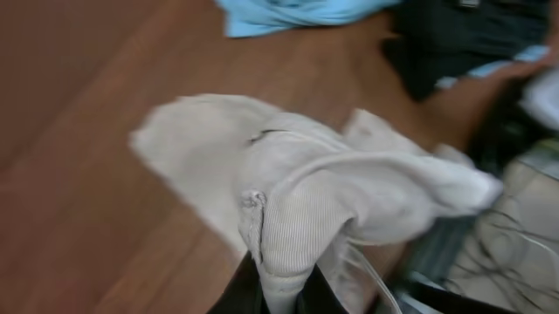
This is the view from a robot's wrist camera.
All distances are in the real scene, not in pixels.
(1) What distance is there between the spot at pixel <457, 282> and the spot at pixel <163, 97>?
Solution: 618 millimeters
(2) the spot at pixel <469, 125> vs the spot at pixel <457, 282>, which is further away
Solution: the spot at pixel <469, 125>
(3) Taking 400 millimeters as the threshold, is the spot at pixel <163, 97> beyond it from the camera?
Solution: yes
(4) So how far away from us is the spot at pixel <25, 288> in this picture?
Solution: 498 millimeters
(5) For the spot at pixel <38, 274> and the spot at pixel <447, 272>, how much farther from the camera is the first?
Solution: 83 millimeters
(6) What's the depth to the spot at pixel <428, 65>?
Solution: 525 millimeters
